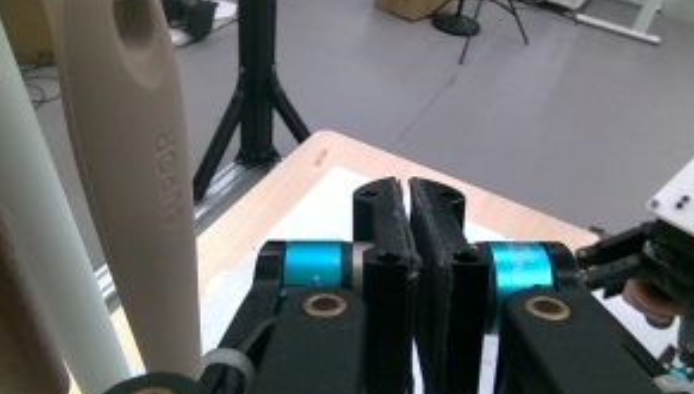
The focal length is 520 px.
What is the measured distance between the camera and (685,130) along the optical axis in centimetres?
231.8

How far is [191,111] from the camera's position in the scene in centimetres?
195.2

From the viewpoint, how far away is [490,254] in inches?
3.29

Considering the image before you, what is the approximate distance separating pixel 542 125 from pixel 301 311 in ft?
7.59

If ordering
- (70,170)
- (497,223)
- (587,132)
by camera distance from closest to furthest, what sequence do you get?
(497,223) < (70,170) < (587,132)

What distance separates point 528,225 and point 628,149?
1701mm

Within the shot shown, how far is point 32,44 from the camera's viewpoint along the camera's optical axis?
6.671 feet

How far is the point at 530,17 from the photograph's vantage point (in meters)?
3.22

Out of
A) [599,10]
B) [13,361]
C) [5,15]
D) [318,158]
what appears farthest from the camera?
[599,10]

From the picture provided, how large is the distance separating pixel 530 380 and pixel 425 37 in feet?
9.45

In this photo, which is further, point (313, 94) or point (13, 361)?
point (313, 94)

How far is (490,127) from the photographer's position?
2126 millimetres

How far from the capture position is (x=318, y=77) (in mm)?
2298

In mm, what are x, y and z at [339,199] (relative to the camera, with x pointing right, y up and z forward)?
(-9, -3, 689)

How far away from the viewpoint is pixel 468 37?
9.308 feet

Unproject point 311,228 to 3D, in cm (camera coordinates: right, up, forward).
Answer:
(-4.4, -3.8, 64.0)

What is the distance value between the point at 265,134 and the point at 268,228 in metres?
1.08

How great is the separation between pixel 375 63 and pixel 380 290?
2.48 meters

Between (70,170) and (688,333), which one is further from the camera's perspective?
(70,170)

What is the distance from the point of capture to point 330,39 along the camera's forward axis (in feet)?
8.59

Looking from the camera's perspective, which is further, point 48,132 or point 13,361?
point 48,132

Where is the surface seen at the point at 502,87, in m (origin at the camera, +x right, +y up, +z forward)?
(0.731, 0.516, 2.430)

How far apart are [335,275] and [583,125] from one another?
2.41 meters
